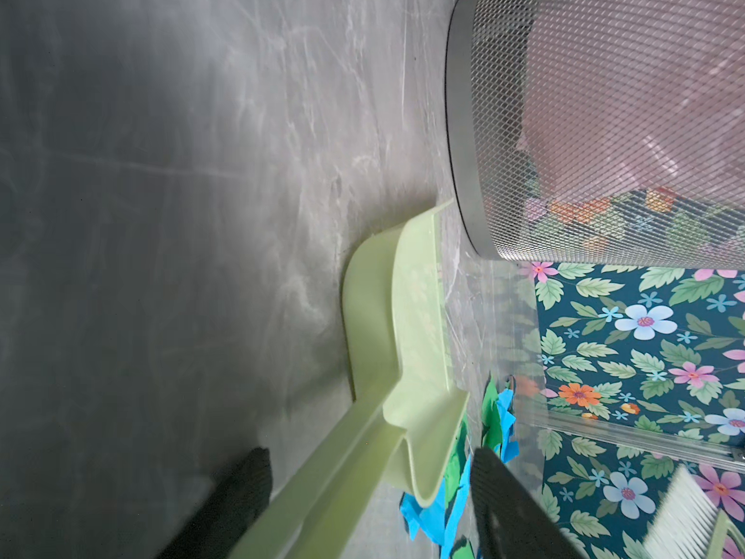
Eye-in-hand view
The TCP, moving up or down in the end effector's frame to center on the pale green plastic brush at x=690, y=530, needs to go 0.192 m down.
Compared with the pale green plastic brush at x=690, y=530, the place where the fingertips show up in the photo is higher.
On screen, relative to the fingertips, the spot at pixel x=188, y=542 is lower.
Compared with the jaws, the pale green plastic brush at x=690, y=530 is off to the right.
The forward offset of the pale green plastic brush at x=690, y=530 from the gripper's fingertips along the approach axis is 0.082 m.
